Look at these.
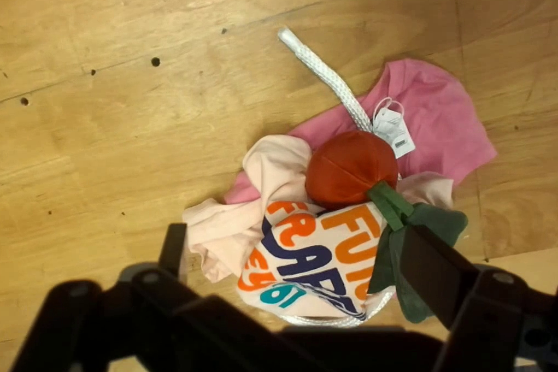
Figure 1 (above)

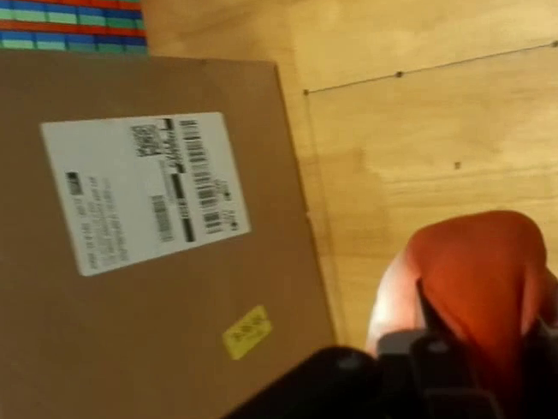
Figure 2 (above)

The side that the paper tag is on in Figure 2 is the left.
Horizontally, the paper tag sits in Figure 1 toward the right.
